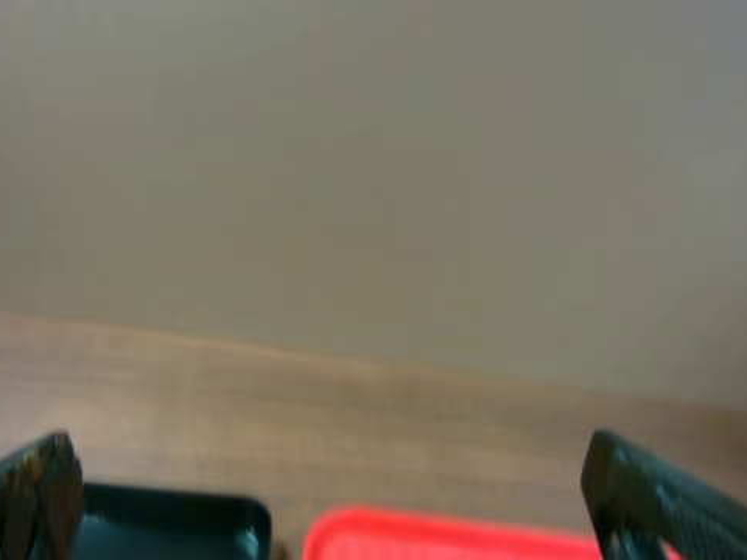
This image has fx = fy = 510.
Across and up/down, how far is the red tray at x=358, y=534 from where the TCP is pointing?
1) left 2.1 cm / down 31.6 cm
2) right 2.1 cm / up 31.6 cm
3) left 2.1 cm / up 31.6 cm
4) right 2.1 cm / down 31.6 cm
4)
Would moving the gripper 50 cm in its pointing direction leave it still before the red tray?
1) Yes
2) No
2)
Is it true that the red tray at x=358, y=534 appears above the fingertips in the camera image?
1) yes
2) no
2)
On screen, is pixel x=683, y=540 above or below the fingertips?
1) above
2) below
2)
